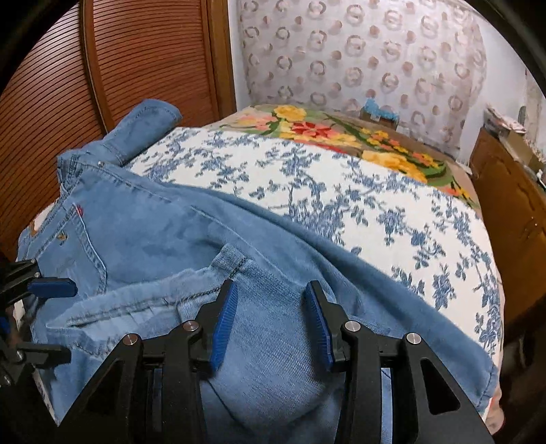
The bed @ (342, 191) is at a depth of 8.8 in.
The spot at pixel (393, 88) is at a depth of 48.4 in.
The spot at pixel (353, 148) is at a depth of 33.0 in.
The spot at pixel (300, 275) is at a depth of 5.2 in.
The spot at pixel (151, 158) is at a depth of 11.2 in.
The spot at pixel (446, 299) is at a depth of 5.3 in.
